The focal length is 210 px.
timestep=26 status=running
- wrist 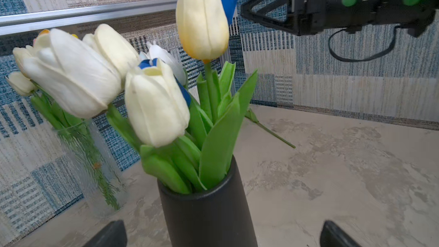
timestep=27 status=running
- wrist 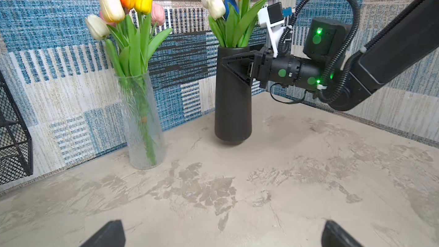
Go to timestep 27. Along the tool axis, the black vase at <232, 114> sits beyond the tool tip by 36.8 centimetres.
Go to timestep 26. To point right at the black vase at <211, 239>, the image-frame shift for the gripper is down.
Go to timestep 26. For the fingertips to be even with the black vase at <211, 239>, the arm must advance 4.6 centimetres.
